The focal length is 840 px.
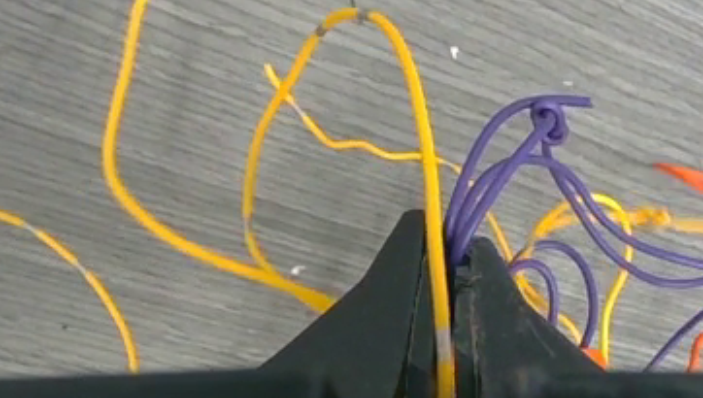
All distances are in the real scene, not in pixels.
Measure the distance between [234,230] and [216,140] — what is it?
0.074ft

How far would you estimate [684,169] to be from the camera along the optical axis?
0.821 ft

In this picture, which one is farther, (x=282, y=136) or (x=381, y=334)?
(x=282, y=136)

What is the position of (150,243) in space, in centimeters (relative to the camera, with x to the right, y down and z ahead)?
(-4.7, 1.0, 21.0)

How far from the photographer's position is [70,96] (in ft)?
0.674

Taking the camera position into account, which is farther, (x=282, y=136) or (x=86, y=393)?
(x=282, y=136)

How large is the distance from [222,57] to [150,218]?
4.3cm

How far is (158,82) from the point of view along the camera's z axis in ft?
0.690

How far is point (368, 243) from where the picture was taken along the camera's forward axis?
22.4cm

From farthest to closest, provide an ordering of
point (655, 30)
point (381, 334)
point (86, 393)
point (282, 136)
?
point (655, 30) → point (282, 136) → point (381, 334) → point (86, 393)

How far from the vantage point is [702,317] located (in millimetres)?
252

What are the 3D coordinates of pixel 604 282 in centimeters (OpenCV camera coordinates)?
(7.5, 2.5, 24.3)

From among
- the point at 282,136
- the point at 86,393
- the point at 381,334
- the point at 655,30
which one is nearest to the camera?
the point at 86,393

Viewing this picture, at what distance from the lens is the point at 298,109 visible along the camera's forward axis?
21.9 cm

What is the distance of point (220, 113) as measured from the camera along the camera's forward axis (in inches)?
8.44

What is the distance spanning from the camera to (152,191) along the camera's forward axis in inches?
8.28

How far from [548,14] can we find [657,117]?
0.048 meters

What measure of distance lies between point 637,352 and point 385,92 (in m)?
0.109

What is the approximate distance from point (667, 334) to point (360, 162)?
110 mm

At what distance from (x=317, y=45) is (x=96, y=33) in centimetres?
5.3

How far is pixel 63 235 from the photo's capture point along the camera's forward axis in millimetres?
205

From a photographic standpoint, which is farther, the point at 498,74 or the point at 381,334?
the point at 498,74

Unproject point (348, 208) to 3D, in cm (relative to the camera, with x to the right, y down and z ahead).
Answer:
(0.0, 0.2, 22.3)
